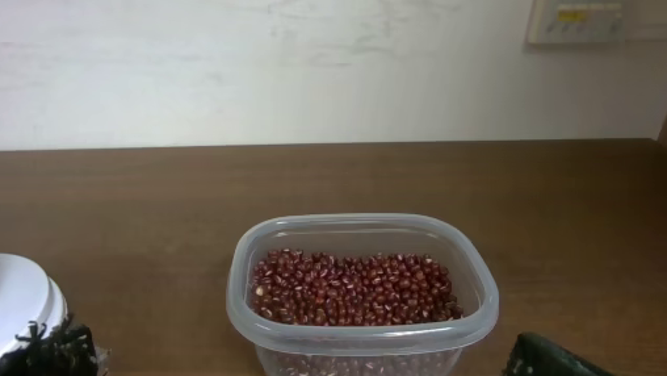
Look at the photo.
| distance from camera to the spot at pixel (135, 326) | 31 centimeters. |
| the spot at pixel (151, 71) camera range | 56 centimeters. |
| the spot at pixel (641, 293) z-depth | 37 centimeters. |
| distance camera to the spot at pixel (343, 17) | 56 centimeters. |
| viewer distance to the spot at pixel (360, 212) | 47 centimeters. |
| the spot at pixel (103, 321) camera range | 32 centimeters. |
